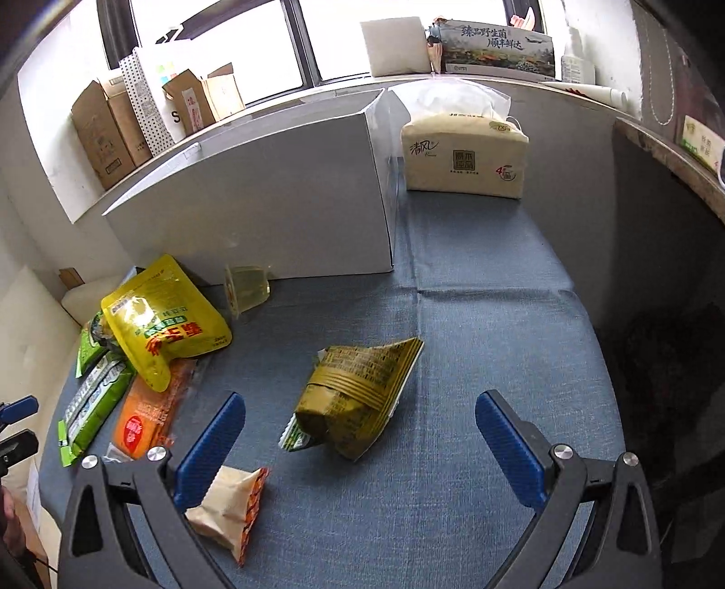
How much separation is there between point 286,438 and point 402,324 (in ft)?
0.325

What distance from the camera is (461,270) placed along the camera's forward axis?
0.198 metres

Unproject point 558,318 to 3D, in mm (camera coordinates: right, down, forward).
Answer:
(137, 3, 153)

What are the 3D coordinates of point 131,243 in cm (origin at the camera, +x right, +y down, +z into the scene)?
(-23.8, -7.4, 21.5)

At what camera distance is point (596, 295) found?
51.3 cm

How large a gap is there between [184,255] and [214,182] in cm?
9.3

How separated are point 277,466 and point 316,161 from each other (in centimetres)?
17.6

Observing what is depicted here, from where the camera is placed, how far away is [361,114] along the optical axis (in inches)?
4.84

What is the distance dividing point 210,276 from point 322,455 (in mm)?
195

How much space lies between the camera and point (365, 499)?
0.372ft

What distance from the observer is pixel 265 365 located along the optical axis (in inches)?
6.96

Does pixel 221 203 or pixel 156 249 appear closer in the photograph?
pixel 221 203

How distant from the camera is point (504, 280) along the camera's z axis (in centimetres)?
18.3

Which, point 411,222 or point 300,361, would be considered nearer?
point 300,361

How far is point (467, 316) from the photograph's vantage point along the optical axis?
170 millimetres

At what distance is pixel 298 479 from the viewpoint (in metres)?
0.125

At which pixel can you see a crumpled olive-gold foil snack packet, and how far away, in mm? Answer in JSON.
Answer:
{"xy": [358, 399], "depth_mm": 119}

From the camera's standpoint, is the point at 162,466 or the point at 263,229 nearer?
the point at 162,466
